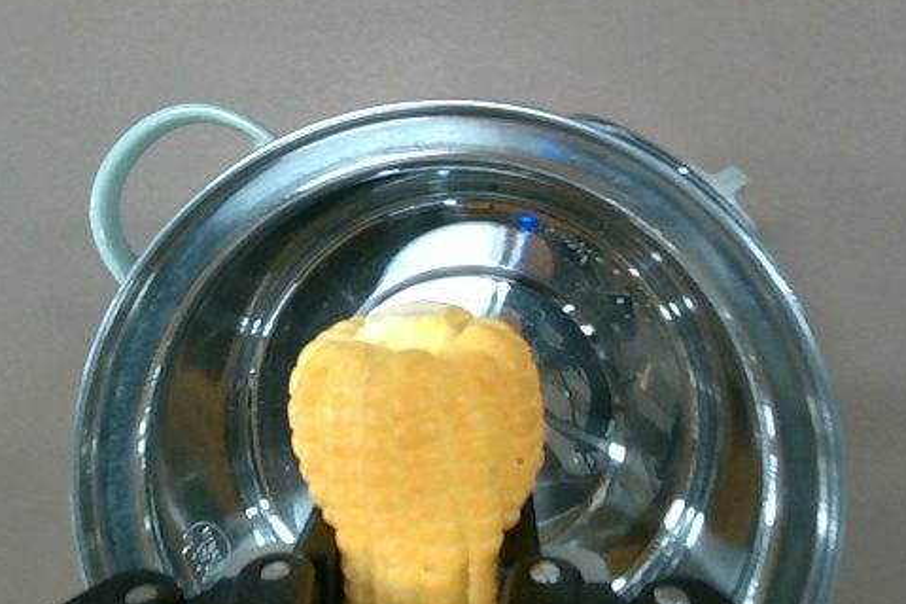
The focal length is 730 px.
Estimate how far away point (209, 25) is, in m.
0.37
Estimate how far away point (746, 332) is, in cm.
22.3
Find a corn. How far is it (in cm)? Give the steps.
Pixel: (415, 408)
Edges: (316, 503), (522, 503)
Size in pixels = 522 - 316 = 206 px
Physical size ~ 3.8 cm
Distance from the camera = focal length * physical size / size in pixels = 730 * 3.8 / 206 = 13.5 cm
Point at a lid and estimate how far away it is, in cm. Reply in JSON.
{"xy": [693, 461], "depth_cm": 26.6}
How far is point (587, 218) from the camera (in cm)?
25.6
